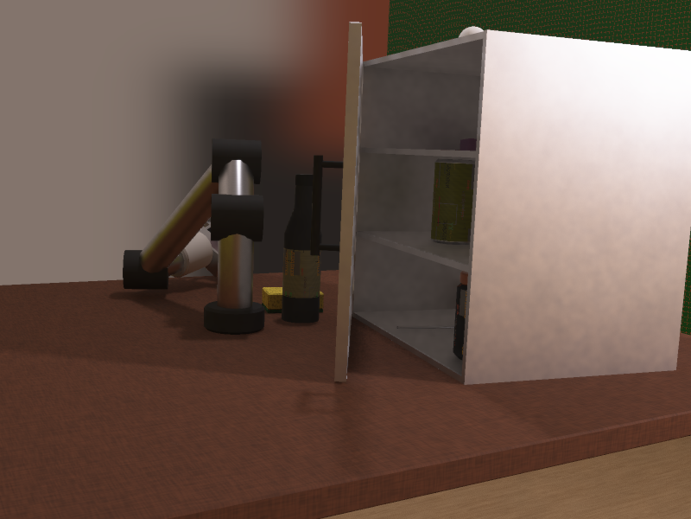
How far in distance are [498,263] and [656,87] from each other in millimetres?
300

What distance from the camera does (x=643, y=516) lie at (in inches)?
105.19

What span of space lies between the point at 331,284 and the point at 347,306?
0.699 metres

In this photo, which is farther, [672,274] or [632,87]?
[672,274]

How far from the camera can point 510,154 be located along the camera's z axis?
0.916 meters

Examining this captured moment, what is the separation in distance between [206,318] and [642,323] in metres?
0.602

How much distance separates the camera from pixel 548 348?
3.193ft

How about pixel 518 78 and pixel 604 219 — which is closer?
pixel 518 78

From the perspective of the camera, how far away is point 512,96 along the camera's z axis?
0.906m

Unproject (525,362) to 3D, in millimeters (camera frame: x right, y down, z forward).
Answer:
(221, 125, 965)

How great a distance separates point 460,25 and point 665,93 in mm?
5125

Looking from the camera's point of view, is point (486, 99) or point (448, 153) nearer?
point (486, 99)

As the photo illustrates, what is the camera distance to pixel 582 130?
3.100 ft

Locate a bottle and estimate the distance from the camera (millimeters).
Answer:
(300, 259), 1221 millimeters

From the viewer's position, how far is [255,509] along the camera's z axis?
61.3 centimetres

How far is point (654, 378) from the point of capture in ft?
3.291

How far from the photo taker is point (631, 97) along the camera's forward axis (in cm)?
96.2

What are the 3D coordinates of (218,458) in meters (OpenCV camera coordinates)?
(-0.111, 0.173, 0.689)
